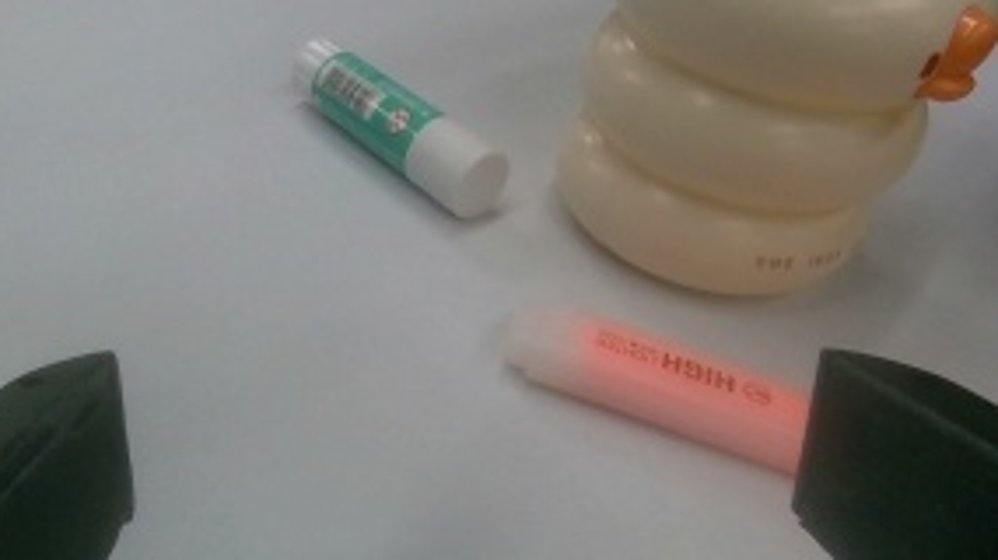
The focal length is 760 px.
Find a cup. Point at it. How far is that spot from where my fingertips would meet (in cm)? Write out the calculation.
Where the fingertips would meet: at (453, 386), depth ≈ 11.4 cm
Cup: at (772, 110), depth ≈ 19.9 cm
Forward = object depth − fingertip depth = 19.9 − 11.4 = 8.5 cm
Right of the fingertips ≈ 9.1 cm
Down from the fingertips ≈ -6.7 cm
Distance = √(forward² + right² + down²) = √(8.5² + 9.1² + (-6.7)²) = 14.1 cm
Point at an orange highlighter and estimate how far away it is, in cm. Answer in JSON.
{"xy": [670, 390], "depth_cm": 19.3}
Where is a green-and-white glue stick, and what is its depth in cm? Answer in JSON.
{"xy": [400, 127], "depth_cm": 25.8}
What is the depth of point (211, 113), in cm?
28.9
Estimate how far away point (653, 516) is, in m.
0.181
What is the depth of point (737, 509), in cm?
18.4
